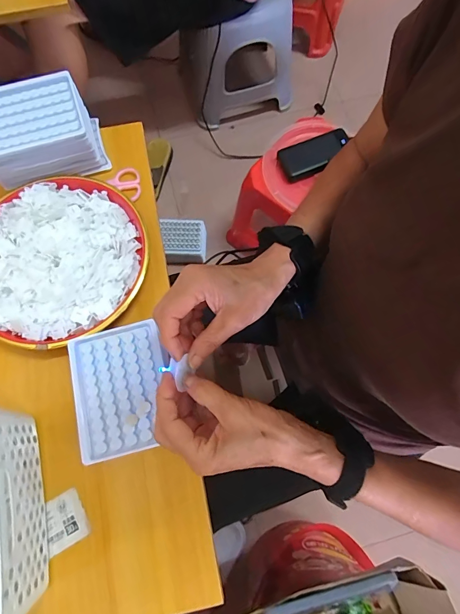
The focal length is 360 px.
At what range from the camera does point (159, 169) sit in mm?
1040

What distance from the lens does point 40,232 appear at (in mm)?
427

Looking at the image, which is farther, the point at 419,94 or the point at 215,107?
the point at 215,107

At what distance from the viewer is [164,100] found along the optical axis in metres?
1.204

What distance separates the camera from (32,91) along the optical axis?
1.442 ft

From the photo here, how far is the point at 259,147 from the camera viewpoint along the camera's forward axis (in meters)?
1.133

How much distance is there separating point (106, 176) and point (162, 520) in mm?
436

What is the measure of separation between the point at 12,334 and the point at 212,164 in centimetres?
84.9

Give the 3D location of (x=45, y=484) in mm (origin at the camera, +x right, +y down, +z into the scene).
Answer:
(-194, 186, 373)

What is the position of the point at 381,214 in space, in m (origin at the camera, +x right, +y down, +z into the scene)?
(0.105, -0.064, 0.246)

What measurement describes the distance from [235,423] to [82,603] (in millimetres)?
262

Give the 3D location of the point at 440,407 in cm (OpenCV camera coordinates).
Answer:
(13.5, 6.5, 22.8)

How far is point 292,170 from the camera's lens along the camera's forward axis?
73.5cm

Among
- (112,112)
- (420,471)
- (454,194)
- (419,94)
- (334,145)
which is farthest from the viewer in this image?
(112,112)

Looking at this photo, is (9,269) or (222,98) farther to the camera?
(222,98)

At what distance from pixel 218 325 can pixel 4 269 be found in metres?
0.274

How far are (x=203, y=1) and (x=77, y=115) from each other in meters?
0.580

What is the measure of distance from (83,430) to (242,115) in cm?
105.7

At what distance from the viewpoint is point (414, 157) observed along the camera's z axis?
215 mm

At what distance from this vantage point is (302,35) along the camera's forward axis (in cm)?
115.4

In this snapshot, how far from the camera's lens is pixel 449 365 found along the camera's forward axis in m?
0.212

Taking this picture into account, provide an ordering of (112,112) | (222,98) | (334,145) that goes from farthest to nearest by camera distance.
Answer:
(112,112)
(222,98)
(334,145)

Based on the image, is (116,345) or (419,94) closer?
(419,94)
